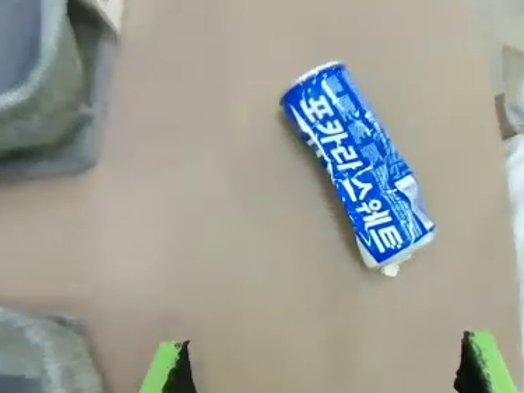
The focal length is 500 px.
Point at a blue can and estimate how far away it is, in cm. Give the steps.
Location: (373, 179)
Edge pixels: (311, 71), (409, 255)
Apparent size = sqrt((409 - 311)^2 + (255 - 71)^2) = 208 px
True size ≈ 12.6 cm
Distance from the camera = focal length * true size / apparent size = 500 * 12.6 / 208 = 30.3 cm
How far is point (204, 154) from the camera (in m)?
0.319
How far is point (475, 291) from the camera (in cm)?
35.7
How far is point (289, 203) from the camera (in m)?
0.329
